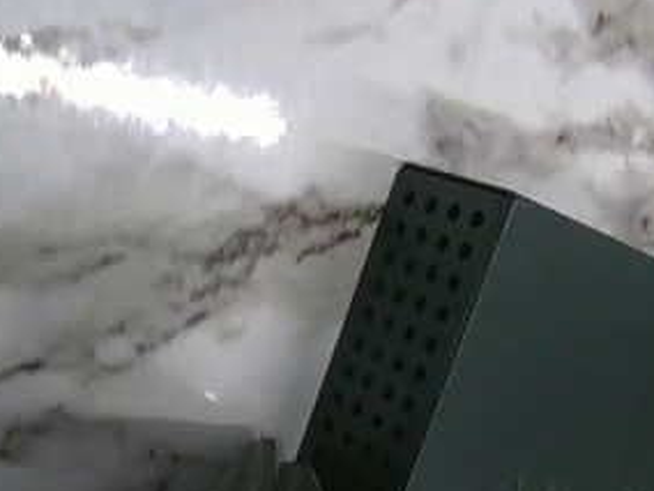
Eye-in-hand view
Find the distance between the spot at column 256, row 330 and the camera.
That's 14.2 cm.
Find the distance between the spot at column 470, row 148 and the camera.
That's 16.1 cm.
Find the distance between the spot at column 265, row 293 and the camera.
That's 14.1 cm.
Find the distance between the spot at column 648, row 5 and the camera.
That's 18.2 cm.
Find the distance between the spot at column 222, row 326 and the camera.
That's 13.7 cm.
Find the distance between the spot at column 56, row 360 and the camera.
That's 12.1 cm.
